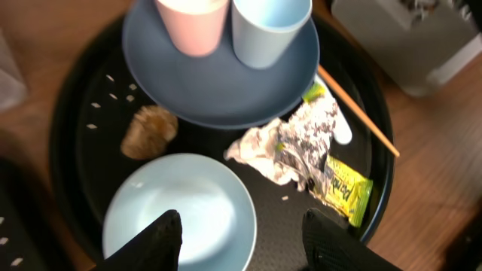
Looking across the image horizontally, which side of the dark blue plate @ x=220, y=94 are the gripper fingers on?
Right
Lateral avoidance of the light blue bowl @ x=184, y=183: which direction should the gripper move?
Right
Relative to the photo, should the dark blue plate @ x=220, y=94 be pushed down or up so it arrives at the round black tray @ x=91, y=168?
Down
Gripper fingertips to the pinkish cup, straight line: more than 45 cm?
No
